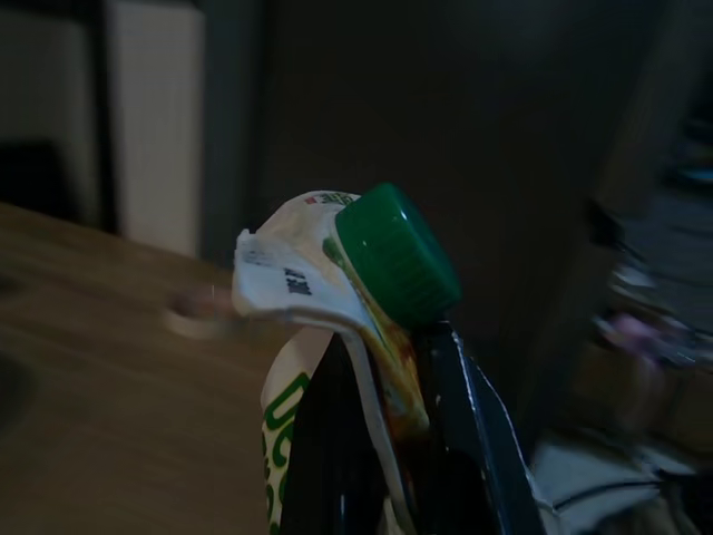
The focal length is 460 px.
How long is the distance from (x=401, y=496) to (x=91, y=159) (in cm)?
94.7

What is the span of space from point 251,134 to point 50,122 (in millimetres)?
393

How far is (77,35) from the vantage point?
79.3 centimetres

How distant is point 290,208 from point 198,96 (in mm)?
688

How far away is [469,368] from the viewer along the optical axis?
0.073 metres

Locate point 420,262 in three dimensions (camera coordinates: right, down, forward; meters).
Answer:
(0.010, -0.001, 0.077)

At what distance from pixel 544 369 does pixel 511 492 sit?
2.723 ft

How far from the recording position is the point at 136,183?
772mm

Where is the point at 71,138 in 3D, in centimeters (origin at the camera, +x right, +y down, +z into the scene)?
(-54.1, -24.0, 84.7)

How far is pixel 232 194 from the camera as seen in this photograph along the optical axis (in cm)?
81.6

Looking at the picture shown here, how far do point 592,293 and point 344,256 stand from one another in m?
0.783

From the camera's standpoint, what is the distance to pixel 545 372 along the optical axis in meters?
0.815

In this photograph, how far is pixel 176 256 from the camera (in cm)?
81.4

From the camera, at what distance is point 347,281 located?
75mm

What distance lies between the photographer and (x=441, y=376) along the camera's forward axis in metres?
0.070

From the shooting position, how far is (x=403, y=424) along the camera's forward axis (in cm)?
6.9

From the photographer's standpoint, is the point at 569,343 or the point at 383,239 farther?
the point at 569,343

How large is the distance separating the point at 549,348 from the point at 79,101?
958 mm

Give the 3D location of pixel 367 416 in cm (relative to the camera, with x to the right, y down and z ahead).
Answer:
(0.1, 2.2, 6.6)

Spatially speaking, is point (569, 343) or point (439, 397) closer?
point (439, 397)

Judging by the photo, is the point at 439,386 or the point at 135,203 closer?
the point at 439,386
